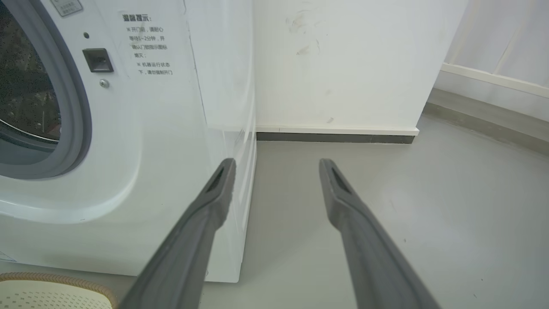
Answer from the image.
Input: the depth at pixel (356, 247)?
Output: Roughly 6.9 cm.
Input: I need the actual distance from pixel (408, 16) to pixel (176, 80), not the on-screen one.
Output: I'd say 79.6 cm.
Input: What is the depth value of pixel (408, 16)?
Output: It's roughly 65.5 cm from the lens.
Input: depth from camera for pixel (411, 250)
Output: It's roughly 54.3 cm from the lens.
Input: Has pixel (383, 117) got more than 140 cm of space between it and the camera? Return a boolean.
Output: false
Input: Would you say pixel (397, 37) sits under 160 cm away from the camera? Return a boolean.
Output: true
